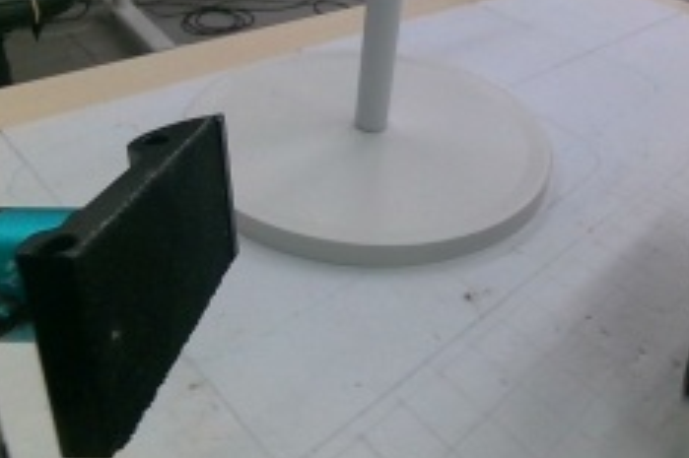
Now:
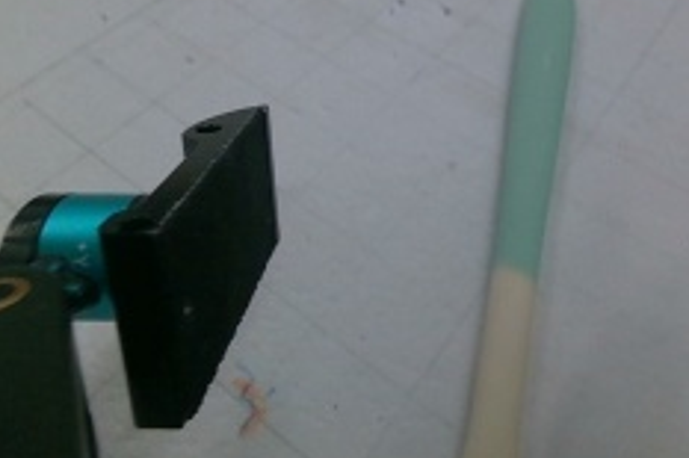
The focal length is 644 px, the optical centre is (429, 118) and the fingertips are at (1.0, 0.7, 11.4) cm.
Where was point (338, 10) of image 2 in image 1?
[598, 352]
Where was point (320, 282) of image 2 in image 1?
out of view
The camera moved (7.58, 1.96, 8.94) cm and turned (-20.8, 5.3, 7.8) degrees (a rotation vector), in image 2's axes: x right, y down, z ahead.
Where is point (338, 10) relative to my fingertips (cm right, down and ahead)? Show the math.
Same point in image 1: (598, 352)
Lens distortion: small
Corrected for the turn = (598, 352) rotated by (20.8, -5.3, -7.8) degrees = (540, 88)
Disparity in x = 540 - 338 = 202 px
Pixels from centre = 540 - 429 = 111 px
Depth = (focal length * move right - pixels from centre * move ahead) / disparity = (644 * 7.58 - 111 * 8.94) / 202 = (4881.52 - 992.34) / 202 = 3889.18 / 202 = 19.3 cm
Right of the camera = (x - centre x) * depth / focal length = (338 - 429) * 19.3 / 644 = -2.7 cm
Down from the camera = (y - centre y) * depth / focal length = (10 - 118) * 19.3 / 644 = -3.2 cm
Offset = (right, down, depth) - fingertips = (-2.7, -3.2, 19.3) - (1.0, 0.7, 11.4) = (-3.7, -3.9, 7.9) cm
Is that point where the fingertips would close? no
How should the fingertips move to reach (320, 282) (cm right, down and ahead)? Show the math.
Same point in image 1: out of view, so can't triangulate
Estimated depth ≈ 13.5 cm
Right of the camera = (x - centre x) * depth / focal length = (320 - 429) * 13.5 / 644 = -2.3 cm
Down from the camera = (y - centre y) * depth / focal length = (282 - 118) * 13.5 / 644 = 3.4 cm
Offset = (right, down, depth) - fingertips = (-2.3, 3.4, 13.5) - (1.0, 0.7, 11.4) = (-3.3, 2.7, 2.1) cm
Is that point where the fingertips would close? no
